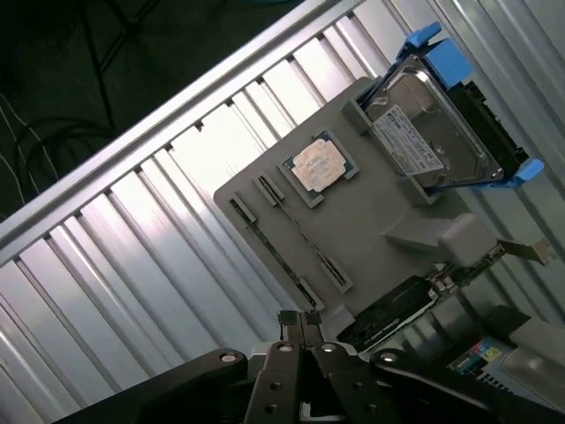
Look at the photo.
(1) The surface at (340,319) — depth (inches)?
Solution: 13.4 inches
(2) The surface at (360,87) — depth (inches)?
Solution: 14.1 inches
(3) The surface at (417,124) — depth (inches)?
Solution: 10.2 inches
